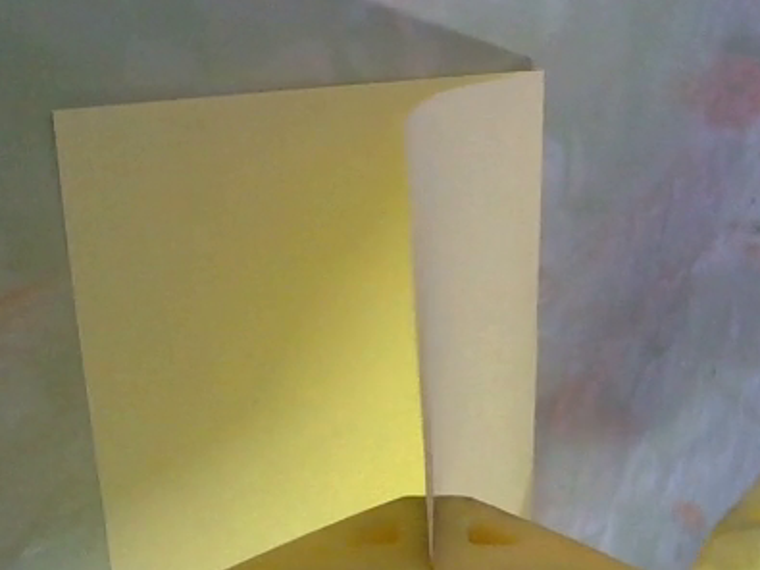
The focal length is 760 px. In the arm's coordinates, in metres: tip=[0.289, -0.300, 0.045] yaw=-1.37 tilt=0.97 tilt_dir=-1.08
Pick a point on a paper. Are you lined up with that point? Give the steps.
Paper: pixel (251, 332)
Where the gripper would land if it went straight down: (267, 419)
Offset right in the image: about -0.002 m
Offset up in the image: about 0.015 m
Image right, in the arm's axes = (cos(yaw), sin(yaw)) = (cos(-1.37), sin(-1.37)) = (0.199, -0.980)
Image up, in the arm's axes = (-sin(yaw), cos(yaw)) = (0.980, 0.199)
Move = offset right * image right + offset up * image up = -0.002 * (0.199, -0.980) + 0.015 * (0.980, 0.199) = (0.014, 0.005) m
Target = tip + move = (0.289, -0.300) + (0.014, 0.005) = (0.303, -0.295) m
Length of the move = sqrt(0.014^2 + 0.005^2) = 0.015 m
Lined up (within 0.02 m)? 0.015 < 0.02, so yes
